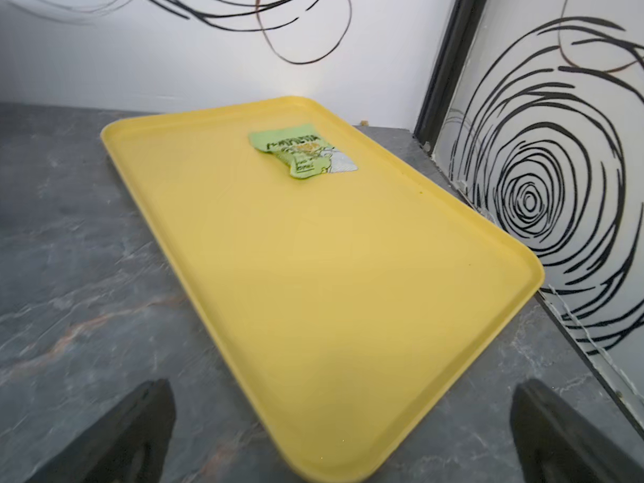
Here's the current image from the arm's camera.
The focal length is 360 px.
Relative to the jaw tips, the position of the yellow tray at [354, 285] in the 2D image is higher.
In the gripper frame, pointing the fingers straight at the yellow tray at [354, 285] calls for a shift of 0.8cm to the right and 9.3cm down.
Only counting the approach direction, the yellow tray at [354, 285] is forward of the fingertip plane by 15.5cm.
